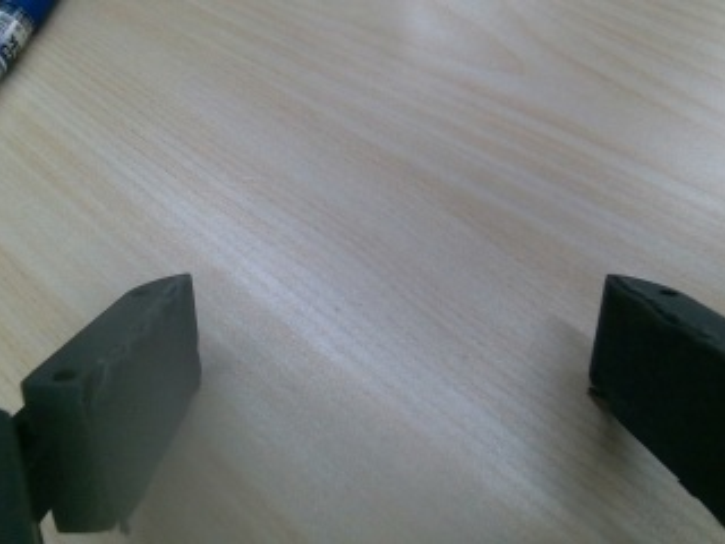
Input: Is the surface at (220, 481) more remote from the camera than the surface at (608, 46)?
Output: Nope
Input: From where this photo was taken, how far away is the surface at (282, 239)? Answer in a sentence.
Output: That's 12.1 centimeters.
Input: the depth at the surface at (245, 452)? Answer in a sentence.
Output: I'd say 9.7 centimeters.
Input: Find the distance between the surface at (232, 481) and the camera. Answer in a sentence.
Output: I'd estimate 9.5 centimeters.
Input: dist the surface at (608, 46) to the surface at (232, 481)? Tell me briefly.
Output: 16.5 centimeters or so.
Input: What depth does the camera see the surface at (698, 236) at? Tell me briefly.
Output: 12.4 centimeters, roughly.
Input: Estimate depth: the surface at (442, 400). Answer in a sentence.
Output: I'd say 10.3 centimeters.
